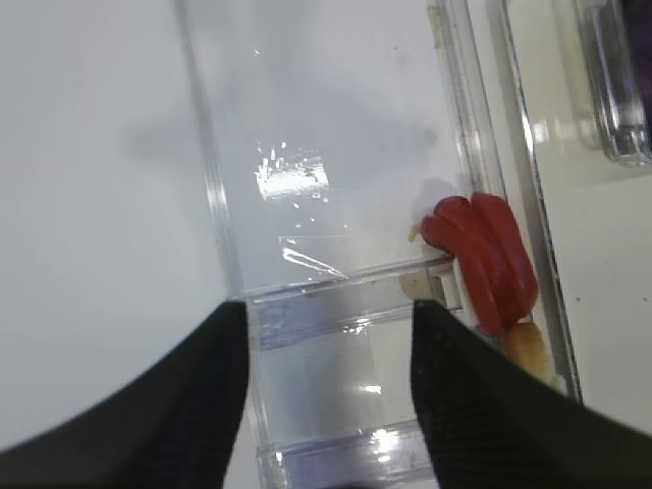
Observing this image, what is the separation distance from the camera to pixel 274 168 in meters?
0.326

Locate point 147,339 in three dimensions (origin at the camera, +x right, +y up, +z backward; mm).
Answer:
(-116, -77, -325)

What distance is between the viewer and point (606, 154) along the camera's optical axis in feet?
1.046

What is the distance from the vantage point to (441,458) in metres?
0.098

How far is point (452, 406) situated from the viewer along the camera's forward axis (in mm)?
89

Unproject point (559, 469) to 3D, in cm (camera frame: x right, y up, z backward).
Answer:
(2.5, -2.7, -5.4)

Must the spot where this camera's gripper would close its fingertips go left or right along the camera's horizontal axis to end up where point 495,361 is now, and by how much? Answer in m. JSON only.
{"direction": "right", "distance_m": 0.029}

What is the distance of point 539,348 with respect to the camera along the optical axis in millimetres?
249

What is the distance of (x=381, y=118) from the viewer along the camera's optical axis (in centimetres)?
32.5

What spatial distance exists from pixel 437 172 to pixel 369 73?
0.078 meters

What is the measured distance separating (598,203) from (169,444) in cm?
32.1

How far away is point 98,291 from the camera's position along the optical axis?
326 millimetres

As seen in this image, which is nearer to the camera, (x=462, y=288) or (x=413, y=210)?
(x=462, y=288)

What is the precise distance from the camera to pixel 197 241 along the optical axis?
32.5 cm

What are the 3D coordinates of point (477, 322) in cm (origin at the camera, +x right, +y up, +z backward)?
(8.1, -5.5, -27.2)

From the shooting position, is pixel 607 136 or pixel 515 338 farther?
pixel 607 136

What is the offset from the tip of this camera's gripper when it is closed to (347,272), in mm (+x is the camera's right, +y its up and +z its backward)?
(12, -6, -202)

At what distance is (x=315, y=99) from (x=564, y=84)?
0.159 meters

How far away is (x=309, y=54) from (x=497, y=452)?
297 millimetres

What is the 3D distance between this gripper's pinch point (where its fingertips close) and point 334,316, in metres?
0.205

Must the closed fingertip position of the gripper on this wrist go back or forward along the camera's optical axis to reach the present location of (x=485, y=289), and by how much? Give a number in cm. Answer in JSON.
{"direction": "forward", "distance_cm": 14.1}

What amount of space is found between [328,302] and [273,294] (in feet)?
0.118

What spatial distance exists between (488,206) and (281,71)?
0.518 feet

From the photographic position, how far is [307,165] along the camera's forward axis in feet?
1.067
